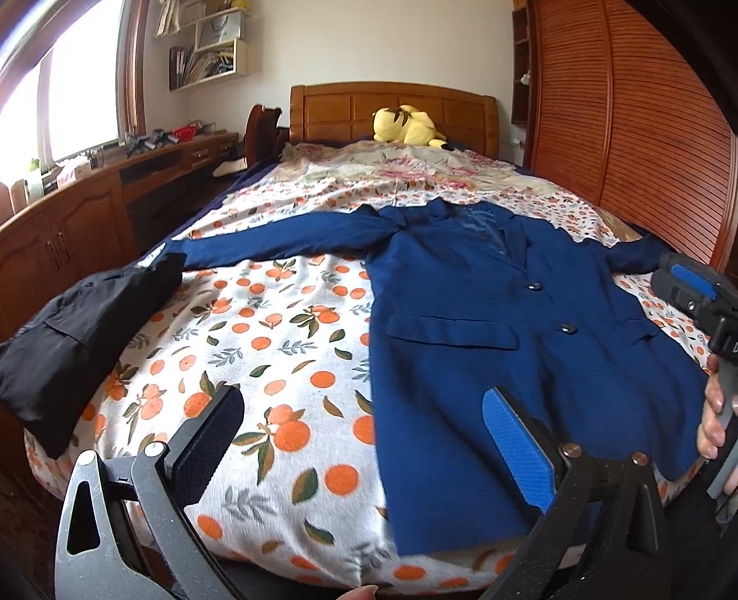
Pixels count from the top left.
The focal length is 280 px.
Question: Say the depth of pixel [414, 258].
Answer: 37.0 cm

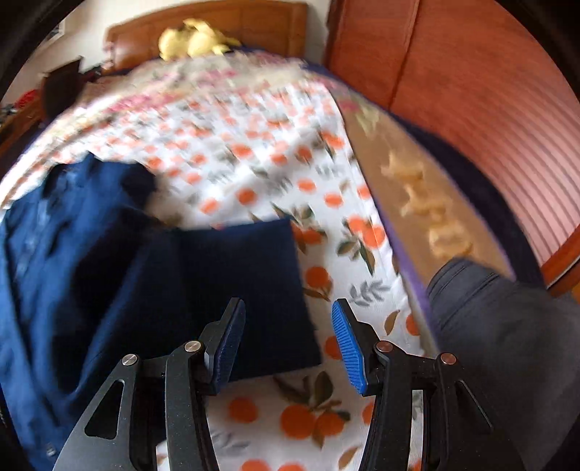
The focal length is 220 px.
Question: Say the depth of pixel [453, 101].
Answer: 31.7 cm

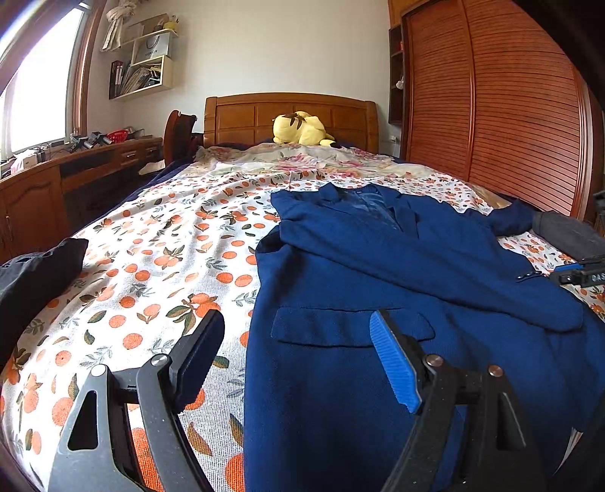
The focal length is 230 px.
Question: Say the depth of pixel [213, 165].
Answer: 101.2 cm

